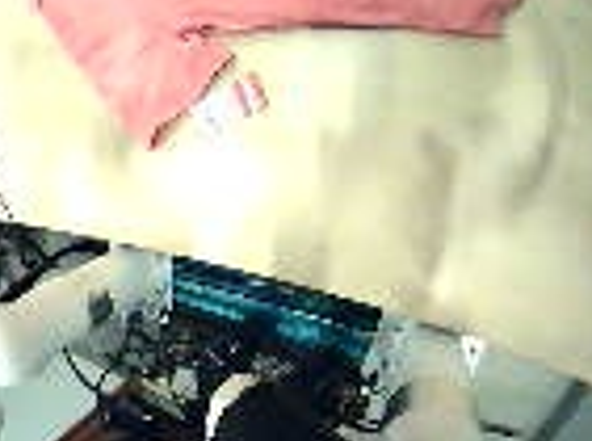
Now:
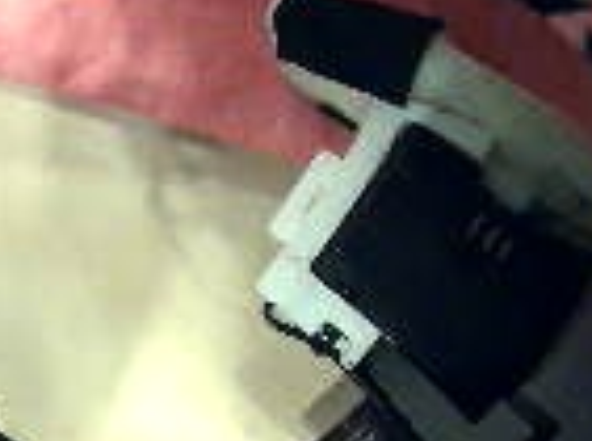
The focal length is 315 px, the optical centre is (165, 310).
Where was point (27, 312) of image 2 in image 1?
[306, 175]
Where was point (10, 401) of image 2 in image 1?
[286, 240]
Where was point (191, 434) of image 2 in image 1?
[385, 210]
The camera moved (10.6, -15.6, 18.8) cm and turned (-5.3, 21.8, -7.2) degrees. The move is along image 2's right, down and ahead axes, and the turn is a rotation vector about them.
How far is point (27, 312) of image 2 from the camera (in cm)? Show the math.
In image 1: (306, 175)
Lens distortion: too large to triangulate
Depth ≈ 13.0 cm
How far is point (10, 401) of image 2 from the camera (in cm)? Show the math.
In image 1: (286, 240)
Lens distortion: too large to triangulate
Depth ≈ 17.4 cm
